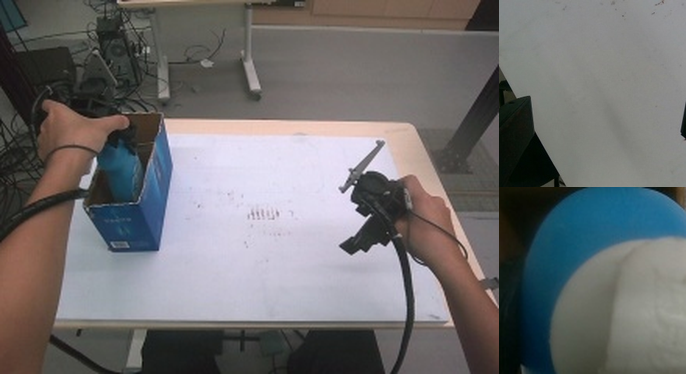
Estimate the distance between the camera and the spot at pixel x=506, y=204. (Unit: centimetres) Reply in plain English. Looks like 20.1 cm.
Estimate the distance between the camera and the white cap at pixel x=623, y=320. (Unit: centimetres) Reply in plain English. Looks like 5.8 cm.
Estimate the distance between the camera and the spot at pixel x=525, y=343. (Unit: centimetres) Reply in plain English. Looks like 8.3 cm.
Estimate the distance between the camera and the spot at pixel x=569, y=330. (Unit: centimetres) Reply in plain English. Looks like 6.3 cm.
